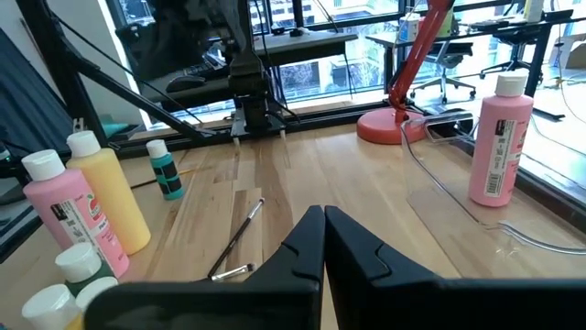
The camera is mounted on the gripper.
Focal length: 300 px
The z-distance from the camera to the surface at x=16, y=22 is 273.7 cm.
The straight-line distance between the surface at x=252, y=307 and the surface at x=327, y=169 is 49.6 cm.
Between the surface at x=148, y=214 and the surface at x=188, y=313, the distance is 49.1 cm.
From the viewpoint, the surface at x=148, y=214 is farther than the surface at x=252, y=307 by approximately 43.3 cm.
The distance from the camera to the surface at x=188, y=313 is 3.5 cm.
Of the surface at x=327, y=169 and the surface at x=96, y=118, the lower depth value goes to the surface at x=327, y=169.
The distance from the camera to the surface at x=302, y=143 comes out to 63.8 cm.
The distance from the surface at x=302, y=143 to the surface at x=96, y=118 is 44.6 cm.
